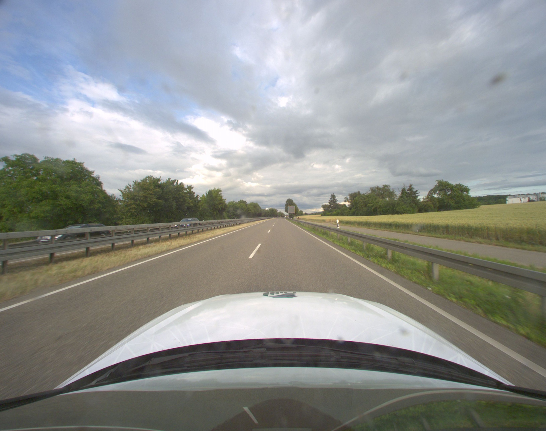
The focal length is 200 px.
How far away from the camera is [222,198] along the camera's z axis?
213 feet

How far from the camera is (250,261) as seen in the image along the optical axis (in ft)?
22.8

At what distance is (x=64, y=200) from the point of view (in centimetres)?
2348

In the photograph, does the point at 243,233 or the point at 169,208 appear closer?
the point at 243,233

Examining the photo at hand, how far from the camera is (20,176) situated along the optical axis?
2457 cm

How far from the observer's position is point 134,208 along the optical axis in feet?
101

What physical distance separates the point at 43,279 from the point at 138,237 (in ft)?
22.7

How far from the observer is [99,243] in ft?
29.6

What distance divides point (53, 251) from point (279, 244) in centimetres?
887

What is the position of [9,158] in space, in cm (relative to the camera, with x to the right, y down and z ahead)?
(-3065, -631, 2345)

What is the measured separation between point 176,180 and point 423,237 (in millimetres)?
41827

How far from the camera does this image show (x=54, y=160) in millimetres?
27138

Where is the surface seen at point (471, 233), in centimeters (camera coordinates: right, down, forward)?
(1275, 124, 1341)

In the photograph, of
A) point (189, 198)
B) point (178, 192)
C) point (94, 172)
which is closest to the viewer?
point (94, 172)

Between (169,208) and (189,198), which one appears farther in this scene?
(189,198)

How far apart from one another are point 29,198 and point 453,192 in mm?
92881

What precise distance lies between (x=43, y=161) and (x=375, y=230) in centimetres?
4326

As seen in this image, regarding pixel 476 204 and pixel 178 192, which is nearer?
pixel 178 192

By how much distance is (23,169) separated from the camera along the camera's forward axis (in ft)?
80.7

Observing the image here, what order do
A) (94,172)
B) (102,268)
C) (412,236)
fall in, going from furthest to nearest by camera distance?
(94,172), (412,236), (102,268)

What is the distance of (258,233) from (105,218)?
987 inches

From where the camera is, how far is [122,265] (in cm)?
658

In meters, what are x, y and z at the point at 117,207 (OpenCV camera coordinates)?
(-24.30, -0.99, 31.06)
